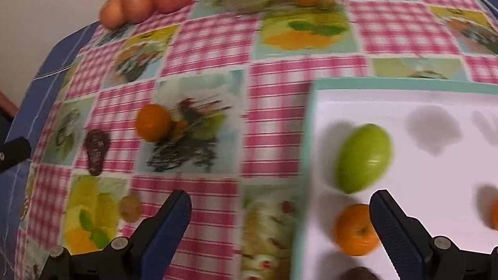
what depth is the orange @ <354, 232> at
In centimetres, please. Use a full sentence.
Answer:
From the viewpoint of this photo, the orange @ <354, 232> is 13.9 cm away.
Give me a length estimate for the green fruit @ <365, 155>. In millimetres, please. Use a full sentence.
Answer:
Physically, the green fruit @ <365, 155> is about 52 mm in length.
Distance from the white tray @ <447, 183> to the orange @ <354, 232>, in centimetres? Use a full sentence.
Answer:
The actual distance between the orange @ <354, 232> and the white tray @ <447, 183> is close to 9.7 cm.
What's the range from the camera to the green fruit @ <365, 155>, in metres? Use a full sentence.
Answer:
The distance from the camera to the green fruit @ <365, 155> is 0.157 m.
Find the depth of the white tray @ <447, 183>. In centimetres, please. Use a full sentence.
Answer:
From where the picture was taken, the white tray @ <447, 183> is about 16.4 cm away.
